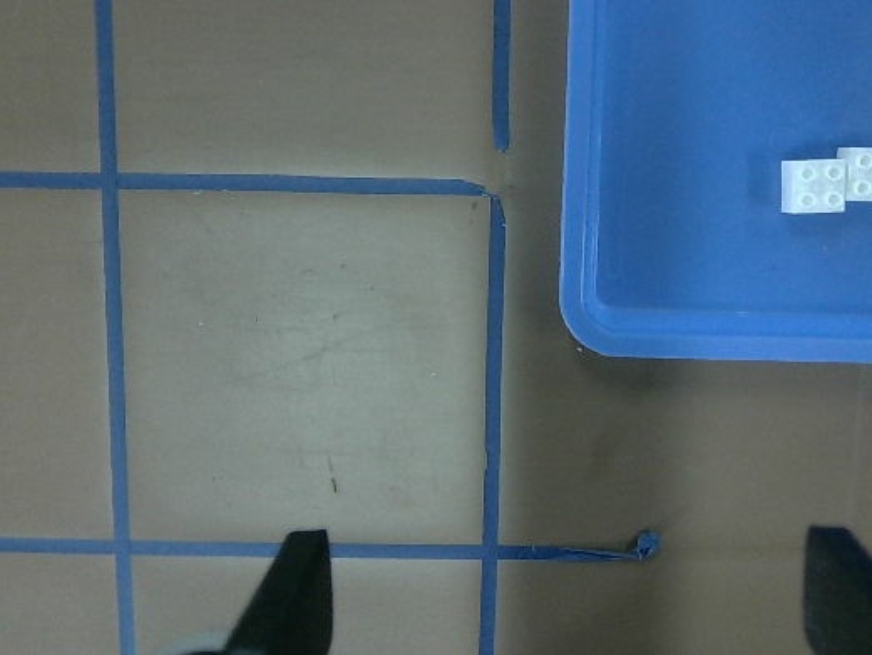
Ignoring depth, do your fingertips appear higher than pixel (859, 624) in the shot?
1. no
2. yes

2

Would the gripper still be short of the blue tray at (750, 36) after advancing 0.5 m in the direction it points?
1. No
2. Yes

1

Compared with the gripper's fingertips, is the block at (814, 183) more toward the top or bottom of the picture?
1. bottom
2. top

2

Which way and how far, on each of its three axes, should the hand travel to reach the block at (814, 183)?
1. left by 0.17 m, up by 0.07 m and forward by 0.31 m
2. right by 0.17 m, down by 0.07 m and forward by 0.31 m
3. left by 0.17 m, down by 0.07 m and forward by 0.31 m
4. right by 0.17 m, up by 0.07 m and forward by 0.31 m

4

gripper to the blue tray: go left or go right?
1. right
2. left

1

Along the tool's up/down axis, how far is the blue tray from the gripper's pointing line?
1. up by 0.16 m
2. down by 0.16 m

1

